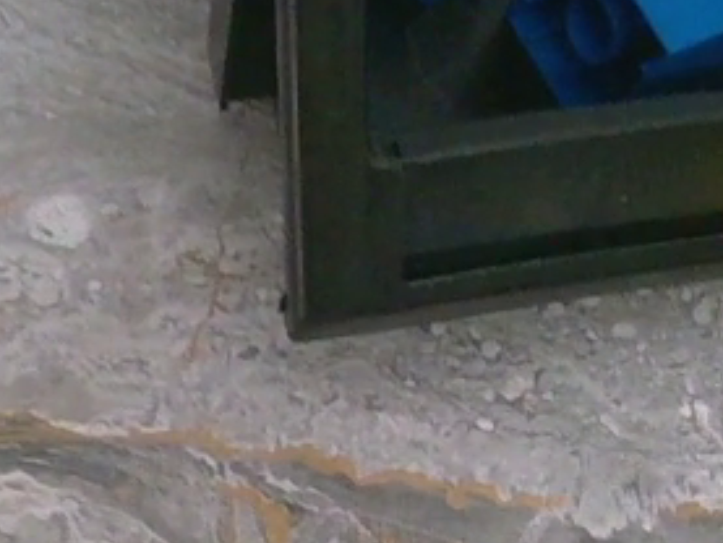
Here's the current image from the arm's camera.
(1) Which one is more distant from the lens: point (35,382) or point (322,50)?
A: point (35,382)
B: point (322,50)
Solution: A
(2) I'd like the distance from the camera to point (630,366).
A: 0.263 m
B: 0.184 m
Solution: B
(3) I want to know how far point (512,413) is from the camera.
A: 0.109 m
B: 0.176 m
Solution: B
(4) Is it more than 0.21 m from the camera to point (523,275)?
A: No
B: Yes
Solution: A
